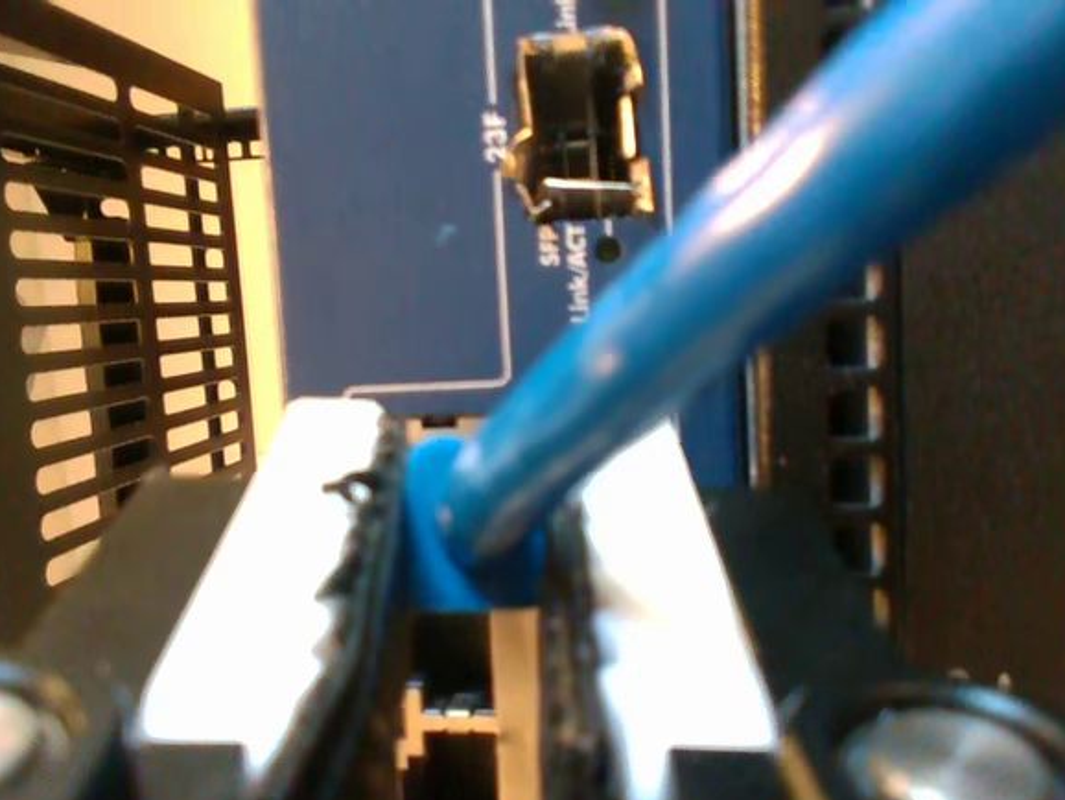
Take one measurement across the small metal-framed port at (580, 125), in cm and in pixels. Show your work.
Physical span ≈ 1.1 cm
Edge pixels: (518, 131), (635, 120)
Span in the image = sqrt((635 - 518)^2 + (131 - 120)^2) = 118 px
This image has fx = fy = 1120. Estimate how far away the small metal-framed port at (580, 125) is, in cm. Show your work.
Depth = focal length * physical span / span in the image = 1120 * 1.1 / 118 = 10.4 cm
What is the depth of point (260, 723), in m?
0.065
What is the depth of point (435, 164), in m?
0.105
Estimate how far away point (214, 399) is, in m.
0.495
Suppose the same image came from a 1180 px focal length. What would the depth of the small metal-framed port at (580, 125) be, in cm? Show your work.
Depth = focal length * physical span / span in the image = 1180 * 1.1 / 118 = 11.0 cm
